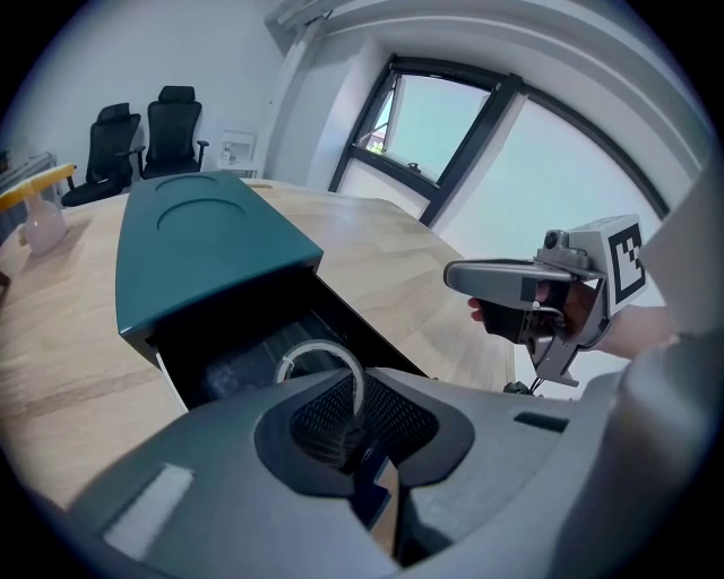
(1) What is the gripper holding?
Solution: The gripper is holding a white, ring-shaped object that looks like a loop or a roll of tape.
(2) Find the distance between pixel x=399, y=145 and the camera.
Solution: 121.4 centimetres
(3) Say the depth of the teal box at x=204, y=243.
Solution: 9.7 centimetres
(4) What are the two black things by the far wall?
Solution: They are office chairs with headrests.
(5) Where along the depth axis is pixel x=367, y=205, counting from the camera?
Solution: 58.6 centimetres
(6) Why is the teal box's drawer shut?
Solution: It isn't shut; the drawer is open.
